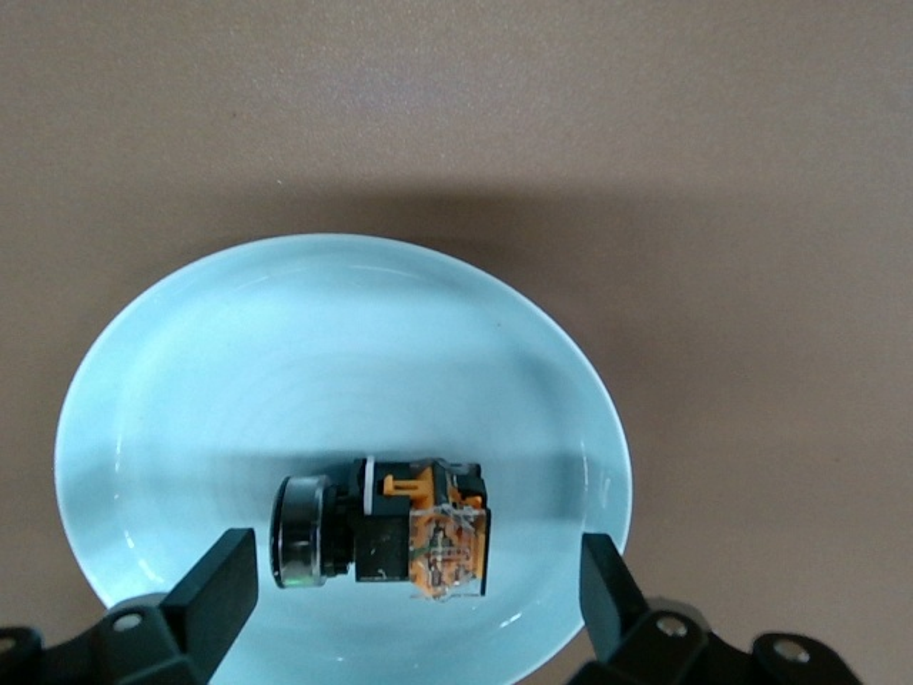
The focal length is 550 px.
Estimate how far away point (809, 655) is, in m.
0.09
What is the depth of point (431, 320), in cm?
17.4
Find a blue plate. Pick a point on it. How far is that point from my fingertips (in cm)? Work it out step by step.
Where the fingertips would meet: at (423, 545), depth ≈ 16.4 cm
Blue plate: at (280, 357), depth ≈ 17.9 cm
Forward = object depth - fingertip depth = 17.9 - 16.4 = 1.5 cm
Right of the fingertips ≈ -4.7 cm
Down from the fingertips ≈ -5.6 cm
Total distance = sqrt(forward^2 + right^2 + down^2) = sqrt(1.5^2 + (-4.7)^2 + (-5.6)^2) = 7.5 cm
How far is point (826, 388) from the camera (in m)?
0.19
